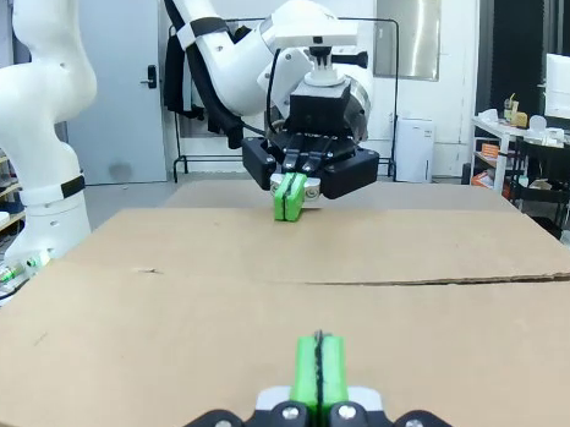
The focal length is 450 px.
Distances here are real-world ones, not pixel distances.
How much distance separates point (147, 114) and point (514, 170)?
276.8 cm

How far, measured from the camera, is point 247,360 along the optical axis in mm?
164

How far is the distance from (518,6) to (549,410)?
3.733 meters

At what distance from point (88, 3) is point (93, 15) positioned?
0.416ft

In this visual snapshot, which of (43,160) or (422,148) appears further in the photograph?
(422,148)

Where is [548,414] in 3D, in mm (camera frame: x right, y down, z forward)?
(93, 69, 125)

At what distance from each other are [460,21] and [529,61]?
0.656 meters

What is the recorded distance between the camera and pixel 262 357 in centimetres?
16.5

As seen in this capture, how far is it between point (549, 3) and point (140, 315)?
390.2cm

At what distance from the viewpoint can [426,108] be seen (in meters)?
3.306

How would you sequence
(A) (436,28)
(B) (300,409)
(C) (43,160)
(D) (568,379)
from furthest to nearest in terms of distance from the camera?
1. (A) (436,28)
2. (C) (43,160)
3. (D) (568,379)
4. (B) (300,409)

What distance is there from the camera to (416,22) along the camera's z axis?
309.2 centimetres

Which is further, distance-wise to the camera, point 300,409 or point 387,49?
point 387,49

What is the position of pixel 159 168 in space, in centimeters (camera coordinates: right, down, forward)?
(-104.8, -38.6, 361.8)

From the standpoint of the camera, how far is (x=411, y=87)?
3267 millimetres

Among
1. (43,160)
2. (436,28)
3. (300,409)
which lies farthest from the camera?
(436,28)

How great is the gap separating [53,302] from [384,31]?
338.3 centimetres

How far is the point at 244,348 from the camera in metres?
0.171

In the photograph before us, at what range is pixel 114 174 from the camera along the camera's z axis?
144.23 inches

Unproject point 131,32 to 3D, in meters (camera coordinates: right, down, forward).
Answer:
(-1.236, -1.482, 3.271)

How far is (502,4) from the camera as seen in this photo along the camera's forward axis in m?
2.945

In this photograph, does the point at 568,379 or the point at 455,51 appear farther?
the point at 455,51

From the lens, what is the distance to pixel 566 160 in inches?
90.28
